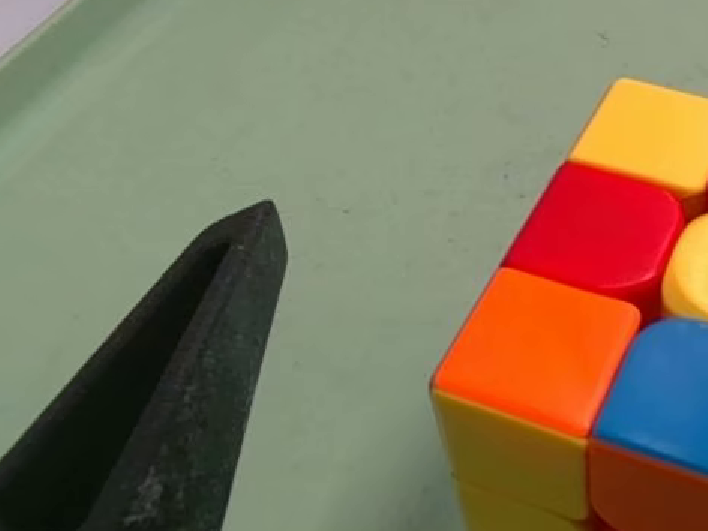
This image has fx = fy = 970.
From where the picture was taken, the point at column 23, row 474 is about 8.4 centimetres away.
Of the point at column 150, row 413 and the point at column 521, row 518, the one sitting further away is the point at column 521, row 518.
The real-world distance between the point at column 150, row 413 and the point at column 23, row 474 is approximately 1.1 centimetres.
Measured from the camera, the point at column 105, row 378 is 9.4 centimetres away.
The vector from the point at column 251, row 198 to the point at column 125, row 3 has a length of 7.7 centimetres.
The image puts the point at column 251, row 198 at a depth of 21.0 centimetres.
